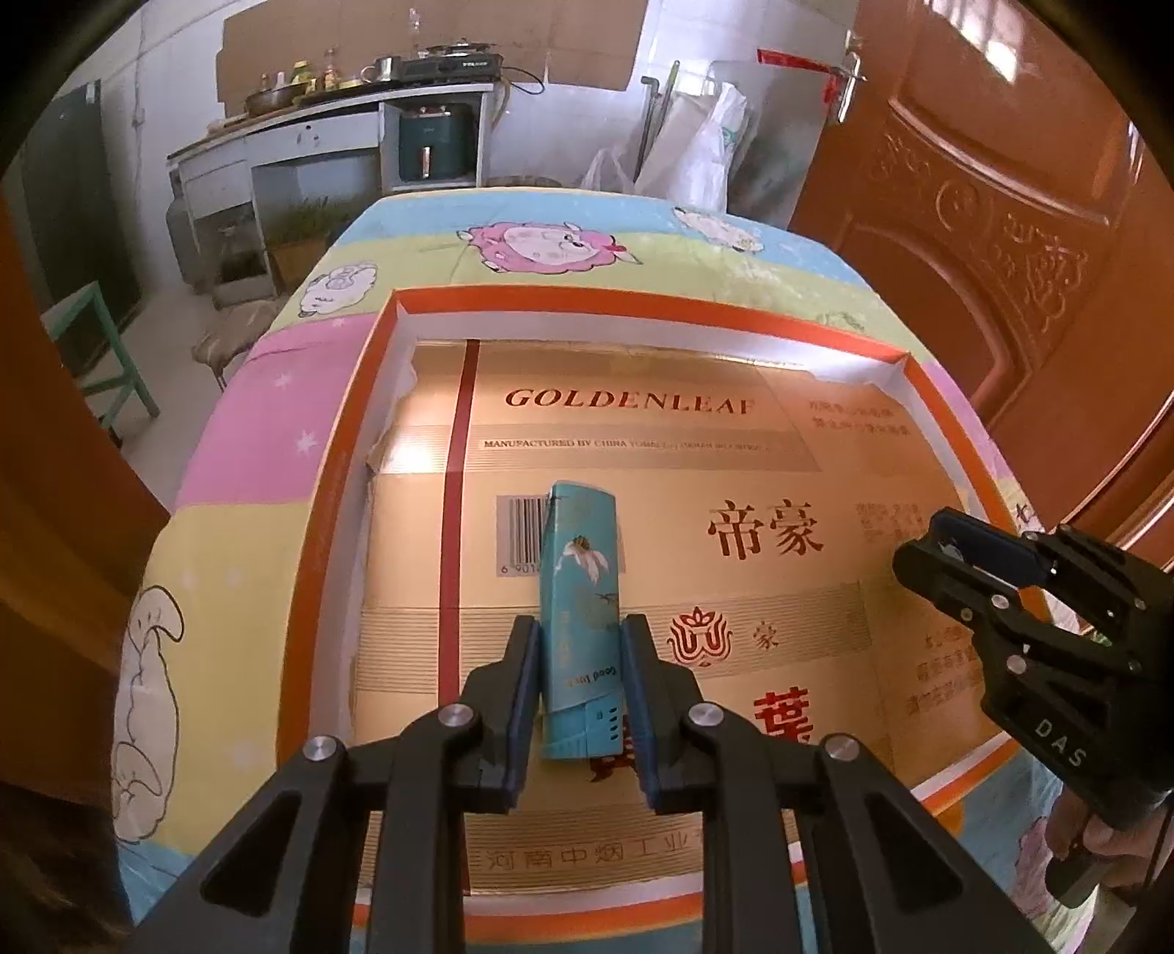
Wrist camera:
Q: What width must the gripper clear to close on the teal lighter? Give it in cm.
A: approx. 2.2 cm
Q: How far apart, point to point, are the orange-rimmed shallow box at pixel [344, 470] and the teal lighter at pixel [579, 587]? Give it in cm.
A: approx. 8.4 cm
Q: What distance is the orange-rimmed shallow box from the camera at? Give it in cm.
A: approx. 13.1 cm
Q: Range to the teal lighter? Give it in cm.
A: approx. 12.3 cm
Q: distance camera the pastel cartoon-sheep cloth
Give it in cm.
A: approx. 28.9 cm
